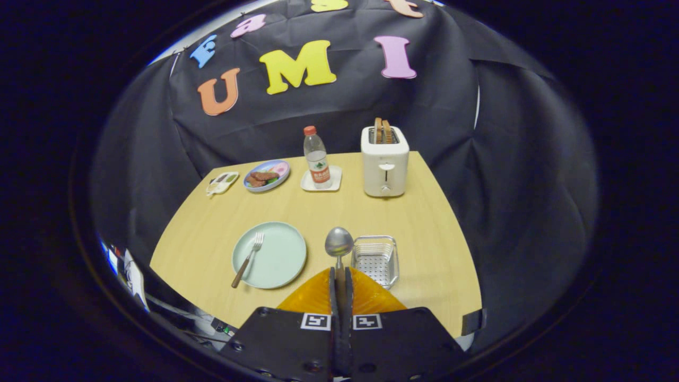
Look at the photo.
Roughly how far is the pale green plate at pixel (x=278, y=266) from the white toaster at pixel (x=385, y=161) in the actual scene, in m? Number only.
0.380
Say the depth of the pale green plate at pixel (x=278, y=266). [m] Number only.
0.347
Estimate the camera's range to the small tray at pixel (x=222, y=183). [m] Number only.
0.644
Need depth of the wooden table at pixel (x=435, y=254) from the camera. [m] Number only.
0.329
depth from camera for the fork at pixel (x=247, y=260)
[m] Number only.
0.340
Which is the more faraway one, the white toaster at pixel (x=385, y=161) or the spot at (x=467, y=154)?
spot at (x=467, y=154)
Compute the depth of the spot at (x=485, y=212) in camera coordinates. [m] Number only.
0.597
Quick check: how far is the fork at pixel (x=247, y=260) from the wooden table at pixel (x=435, y=254), in m? Number only.
0.445
